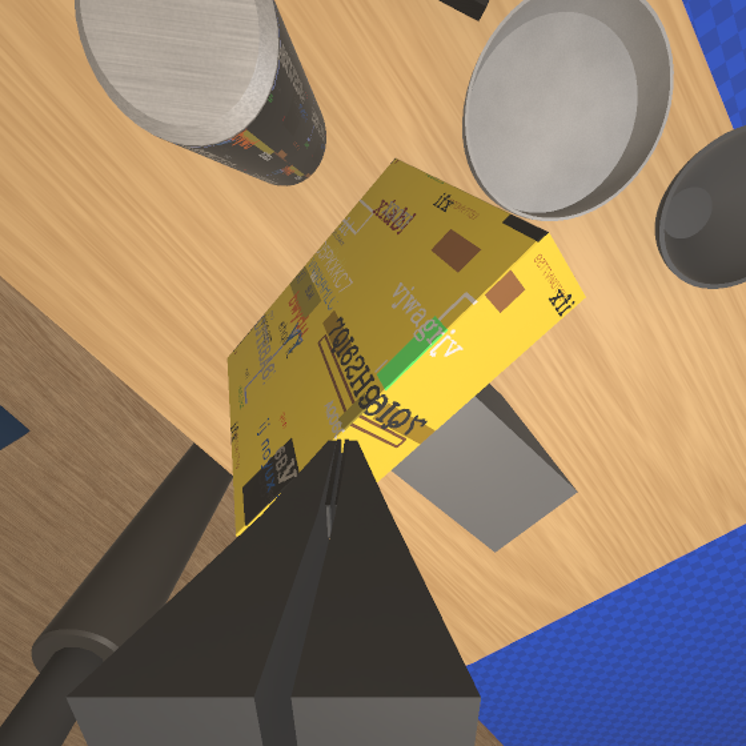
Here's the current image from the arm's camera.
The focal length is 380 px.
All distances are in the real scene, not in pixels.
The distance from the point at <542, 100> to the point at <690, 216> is 12.1 centimetres.
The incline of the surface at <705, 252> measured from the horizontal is 51 degrees.
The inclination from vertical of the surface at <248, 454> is 24 degrees.
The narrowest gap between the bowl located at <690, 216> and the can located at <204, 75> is 18.6 centimetres.
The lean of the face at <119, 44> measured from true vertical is 90 degrees.
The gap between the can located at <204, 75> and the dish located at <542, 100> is 7.4 centimetres.
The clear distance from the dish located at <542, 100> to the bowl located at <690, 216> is 1.6 centimetres.
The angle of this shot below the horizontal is 69 degrees.
